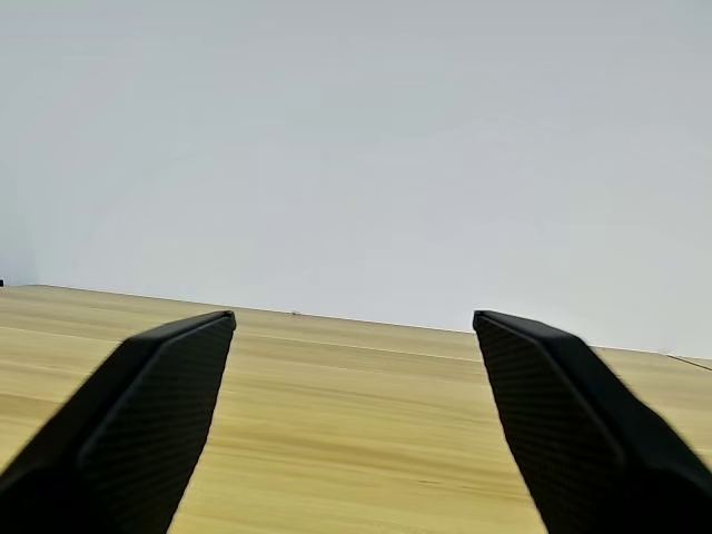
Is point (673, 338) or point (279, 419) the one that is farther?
point (673, 338)

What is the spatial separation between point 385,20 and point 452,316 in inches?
21.07

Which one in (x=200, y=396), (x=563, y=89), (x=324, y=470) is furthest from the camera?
(x=563, y=89)

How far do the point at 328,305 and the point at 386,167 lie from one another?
0.965ft

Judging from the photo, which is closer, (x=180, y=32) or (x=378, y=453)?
(x=378, y=453)

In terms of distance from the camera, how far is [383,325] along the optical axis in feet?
2.272

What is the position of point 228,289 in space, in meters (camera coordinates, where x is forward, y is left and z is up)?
(0.706, 0.268, -0.006)

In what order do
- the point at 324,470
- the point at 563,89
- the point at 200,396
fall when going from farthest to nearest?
1. the point at 563,89
2. the point at 324,470
3. the point at 200,396

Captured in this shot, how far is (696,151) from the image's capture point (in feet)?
1.841

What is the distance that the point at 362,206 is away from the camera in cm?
63.3

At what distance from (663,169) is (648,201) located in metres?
0.057

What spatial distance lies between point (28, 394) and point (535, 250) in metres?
0.722

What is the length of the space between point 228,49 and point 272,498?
698 mm

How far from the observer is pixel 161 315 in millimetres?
621

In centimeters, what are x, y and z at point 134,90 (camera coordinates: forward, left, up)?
(63.4, 41.9, 37.0)

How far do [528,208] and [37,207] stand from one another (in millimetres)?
986

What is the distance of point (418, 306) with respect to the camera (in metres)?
0.680

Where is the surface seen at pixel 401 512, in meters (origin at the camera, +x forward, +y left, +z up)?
(0.216, -0.028, -0.144)

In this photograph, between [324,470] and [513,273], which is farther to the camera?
[513,273]

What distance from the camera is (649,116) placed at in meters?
0.555

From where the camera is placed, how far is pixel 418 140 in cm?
59.7

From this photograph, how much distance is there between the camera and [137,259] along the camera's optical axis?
27.94 inches

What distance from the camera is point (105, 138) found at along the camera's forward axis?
25.94 inches
